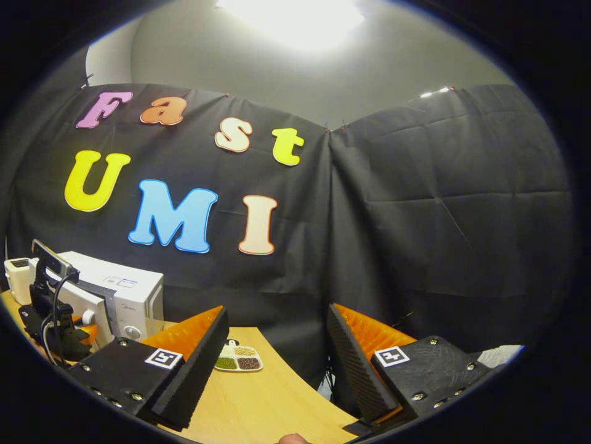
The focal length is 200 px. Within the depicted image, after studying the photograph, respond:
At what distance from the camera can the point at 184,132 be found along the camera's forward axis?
74.7 cm

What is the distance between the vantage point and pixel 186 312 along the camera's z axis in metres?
0.67

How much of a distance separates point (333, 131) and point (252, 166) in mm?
631

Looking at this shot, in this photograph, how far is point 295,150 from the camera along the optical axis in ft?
3.51

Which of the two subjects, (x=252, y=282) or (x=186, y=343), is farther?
(x=252, y=282)

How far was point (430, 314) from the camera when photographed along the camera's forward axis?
21.05 inches

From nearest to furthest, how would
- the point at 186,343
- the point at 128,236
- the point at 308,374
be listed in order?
the point at 186,343 < the point at 128,236 < the point at 308,374

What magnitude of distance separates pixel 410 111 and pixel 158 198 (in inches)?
49.33

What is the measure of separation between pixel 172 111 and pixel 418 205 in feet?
4.00

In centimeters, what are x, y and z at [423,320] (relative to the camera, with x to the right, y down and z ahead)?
(49.8, 41.2, 54.5)

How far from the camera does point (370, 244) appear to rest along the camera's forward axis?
834 mm

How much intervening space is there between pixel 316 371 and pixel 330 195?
1.13 m

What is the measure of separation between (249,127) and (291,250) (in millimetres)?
773

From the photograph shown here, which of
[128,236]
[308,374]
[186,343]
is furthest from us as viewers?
[308,374]

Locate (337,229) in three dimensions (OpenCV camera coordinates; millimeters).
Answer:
(202, 38, 944)

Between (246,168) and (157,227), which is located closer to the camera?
(157,227)

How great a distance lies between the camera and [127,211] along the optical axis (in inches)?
23.22

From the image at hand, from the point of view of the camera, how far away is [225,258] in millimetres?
811

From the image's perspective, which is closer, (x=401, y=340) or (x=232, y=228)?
(x=401, y=340)

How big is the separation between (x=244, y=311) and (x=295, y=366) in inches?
17.64

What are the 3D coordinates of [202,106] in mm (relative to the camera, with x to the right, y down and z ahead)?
(-474, -700, 800)

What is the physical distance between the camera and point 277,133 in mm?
1025

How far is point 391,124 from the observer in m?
0.80
